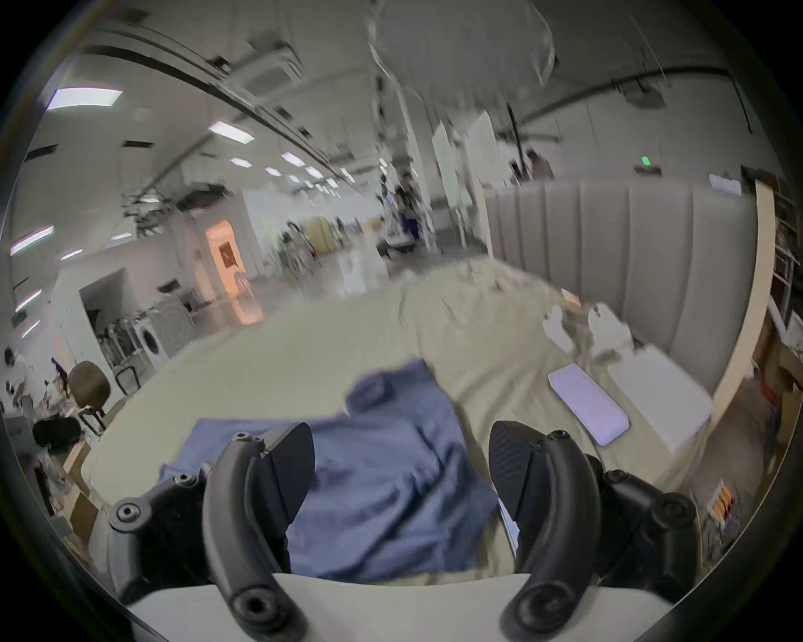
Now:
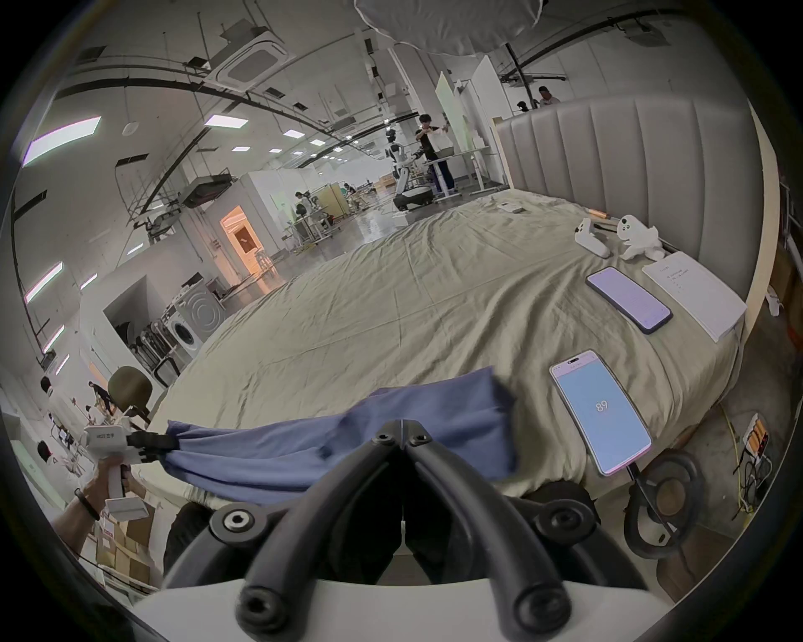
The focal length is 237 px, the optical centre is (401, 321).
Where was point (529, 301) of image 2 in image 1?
[485, 406]
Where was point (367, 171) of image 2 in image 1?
[357, 210]
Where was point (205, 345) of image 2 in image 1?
[169, 364]
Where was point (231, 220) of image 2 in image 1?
[217, 233]
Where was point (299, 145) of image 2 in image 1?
[296, 171]
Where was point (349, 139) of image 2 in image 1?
[344, 174]
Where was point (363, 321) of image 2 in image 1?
[322, 392]
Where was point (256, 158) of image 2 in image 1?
[253, 175]
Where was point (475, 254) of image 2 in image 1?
[442, 334]
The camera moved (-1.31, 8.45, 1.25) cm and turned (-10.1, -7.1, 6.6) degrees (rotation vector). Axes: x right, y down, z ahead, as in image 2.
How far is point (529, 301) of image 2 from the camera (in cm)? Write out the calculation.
Match in image 1: (485, 406)
Lens distortion: too large to triangulate
Depth ≈ 36.9 cm
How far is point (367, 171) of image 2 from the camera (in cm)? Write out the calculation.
Match in image 1: (357, 210)
Lens distortion: too large to triangulate
Depth ≈ 649.3 cm
